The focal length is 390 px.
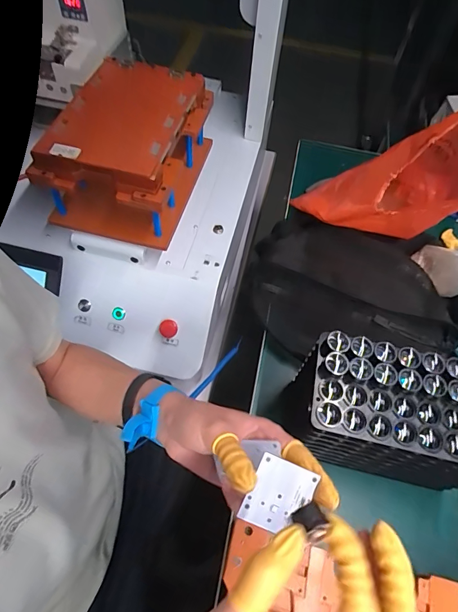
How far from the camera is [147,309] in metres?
0.633

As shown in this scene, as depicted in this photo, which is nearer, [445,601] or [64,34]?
[445,601]

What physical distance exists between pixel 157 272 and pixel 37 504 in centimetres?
35.9

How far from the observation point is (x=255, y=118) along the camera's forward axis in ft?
2.552

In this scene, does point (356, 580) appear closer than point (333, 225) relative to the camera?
Yes

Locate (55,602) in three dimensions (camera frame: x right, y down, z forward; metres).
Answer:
(-0.198, 0.338, 0.441)

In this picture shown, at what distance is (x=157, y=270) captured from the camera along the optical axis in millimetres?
620

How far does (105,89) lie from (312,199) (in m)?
0.357

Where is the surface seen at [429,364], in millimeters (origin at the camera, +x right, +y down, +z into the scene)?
(196, 57, 377)

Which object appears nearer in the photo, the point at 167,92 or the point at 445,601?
the point at 445,601

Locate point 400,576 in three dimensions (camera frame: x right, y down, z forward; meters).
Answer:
(0.096, 0.150, 0.214)

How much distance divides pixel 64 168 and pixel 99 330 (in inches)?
10.27

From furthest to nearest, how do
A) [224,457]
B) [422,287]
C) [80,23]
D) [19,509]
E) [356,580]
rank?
[80,23]
[422,287]
[19,509]
[224,457]
[356,580]

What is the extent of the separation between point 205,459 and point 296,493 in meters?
0.097

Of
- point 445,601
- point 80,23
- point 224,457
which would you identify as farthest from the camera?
point 80,23

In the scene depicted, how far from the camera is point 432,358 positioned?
0.379m

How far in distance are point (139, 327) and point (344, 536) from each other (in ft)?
1.580

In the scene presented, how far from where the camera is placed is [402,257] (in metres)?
0.568

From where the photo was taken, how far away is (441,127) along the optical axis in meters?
0.432

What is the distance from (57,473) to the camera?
0.391 metres

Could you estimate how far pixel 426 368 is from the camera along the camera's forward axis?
1.236 ft

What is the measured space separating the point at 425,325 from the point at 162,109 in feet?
1.567

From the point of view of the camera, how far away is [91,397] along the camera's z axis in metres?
0.424
